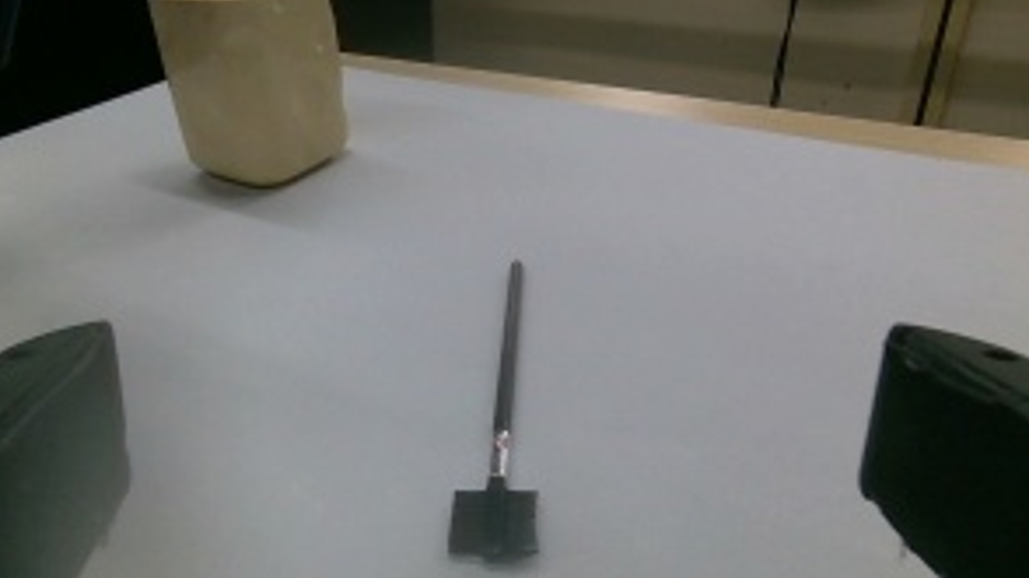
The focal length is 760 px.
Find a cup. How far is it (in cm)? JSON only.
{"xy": [246, 22], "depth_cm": 39.5}
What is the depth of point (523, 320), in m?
0.31
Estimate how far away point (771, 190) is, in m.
0.39
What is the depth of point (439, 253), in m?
0.36
